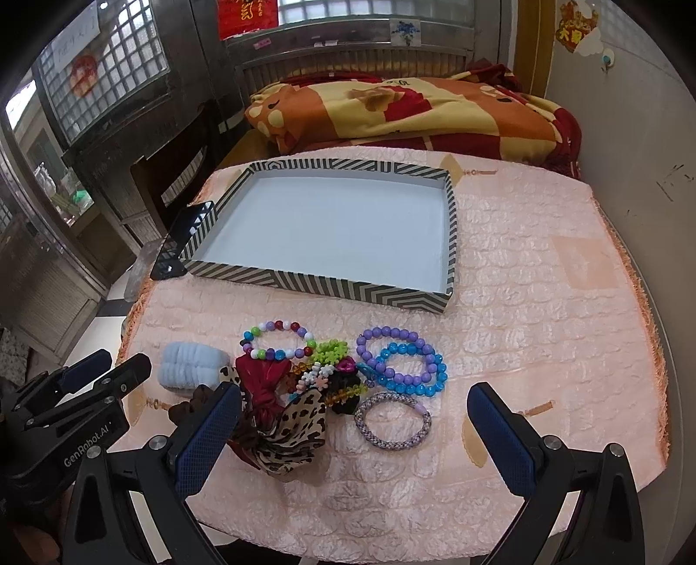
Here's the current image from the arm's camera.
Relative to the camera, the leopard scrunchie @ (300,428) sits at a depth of 18.6cm.
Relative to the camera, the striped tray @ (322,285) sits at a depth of 26.3cm.
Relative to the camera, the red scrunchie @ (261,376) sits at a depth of 23.1cm.
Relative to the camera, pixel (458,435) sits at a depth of 20.3cm.
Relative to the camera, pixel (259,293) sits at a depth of 29.4cm.
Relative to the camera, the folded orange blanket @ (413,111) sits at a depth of 36.2cm.
